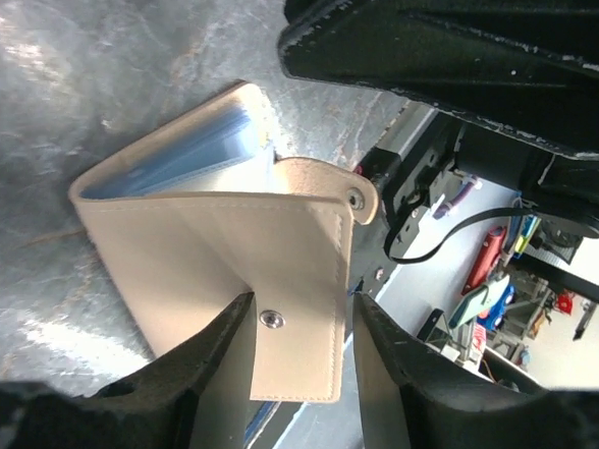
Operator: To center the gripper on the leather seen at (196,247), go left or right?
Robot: For the leather seen at (196,247), it's left.
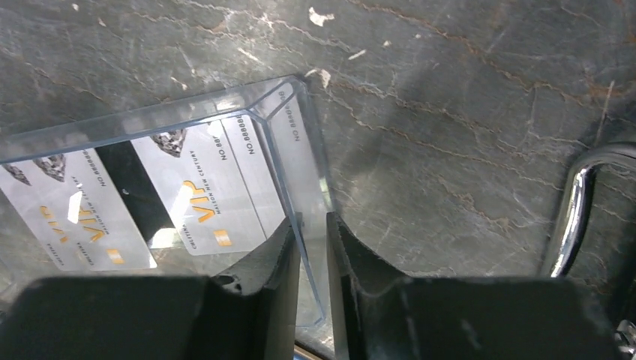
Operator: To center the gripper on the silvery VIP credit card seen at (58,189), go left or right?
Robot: For the silvery VIP credit card seen at (58,189), it's left.
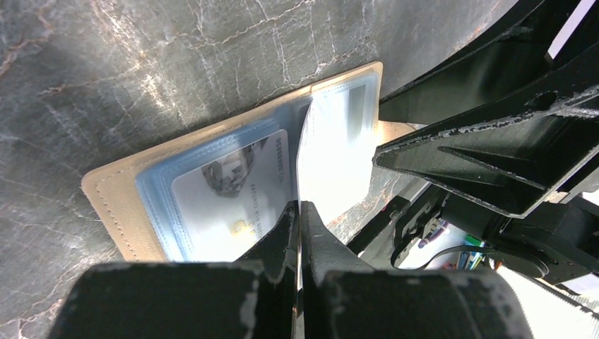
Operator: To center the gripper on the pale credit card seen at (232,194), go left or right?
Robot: For the pale credit card seen at (232,194), it's left.
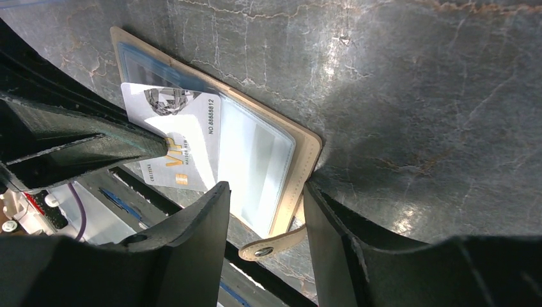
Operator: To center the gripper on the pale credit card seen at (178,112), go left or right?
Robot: For the pale credit card seen at (178,112), it's left.
